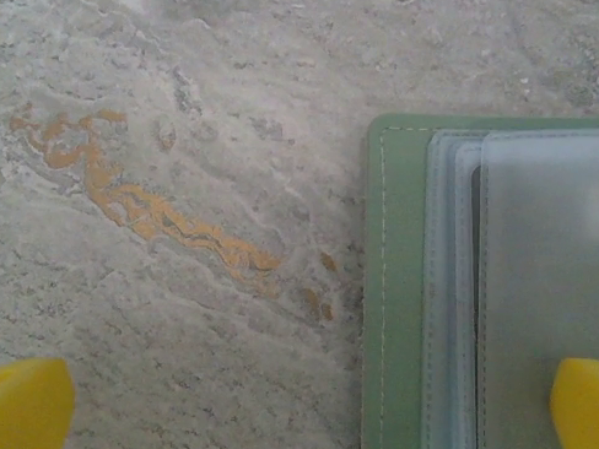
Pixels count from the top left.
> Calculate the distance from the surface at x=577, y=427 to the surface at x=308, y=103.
Approx. 8.3 centimetres
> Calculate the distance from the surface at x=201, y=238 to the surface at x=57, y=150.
Approx. 4.0 centimetres
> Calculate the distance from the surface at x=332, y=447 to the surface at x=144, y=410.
Approx. 4.3 centimetres
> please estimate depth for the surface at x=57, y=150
Approx. 11.2 centimetres
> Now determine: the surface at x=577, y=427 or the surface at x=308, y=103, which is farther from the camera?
The surface at x=308, y=103
